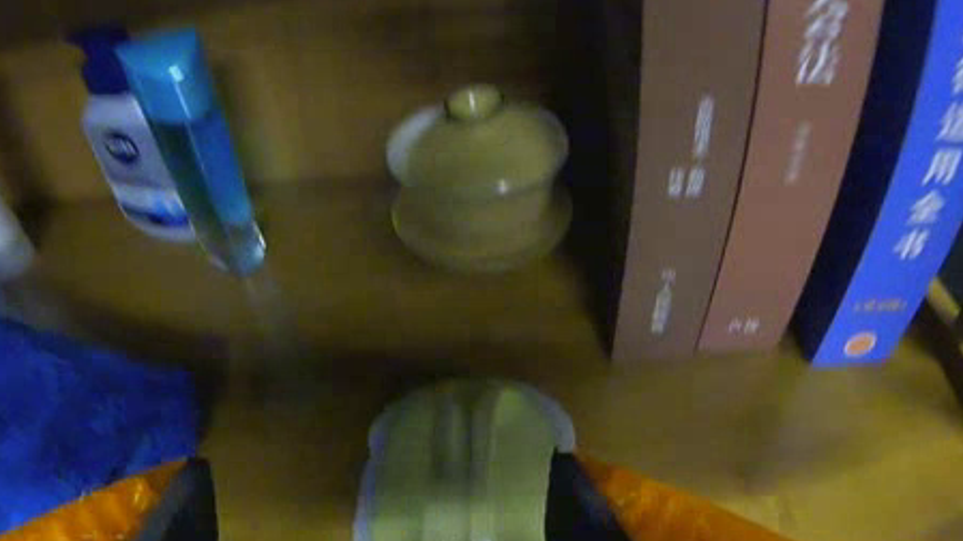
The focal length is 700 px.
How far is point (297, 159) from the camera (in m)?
0.41
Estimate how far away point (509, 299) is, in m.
0.31
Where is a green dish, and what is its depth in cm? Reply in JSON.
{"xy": [457, 531], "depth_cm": 16.6}
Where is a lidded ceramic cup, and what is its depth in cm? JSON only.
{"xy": [479, 181], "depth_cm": 29.3}
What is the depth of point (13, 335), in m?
0.24
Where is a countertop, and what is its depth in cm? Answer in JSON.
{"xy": [839, 471], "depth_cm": 20.3}
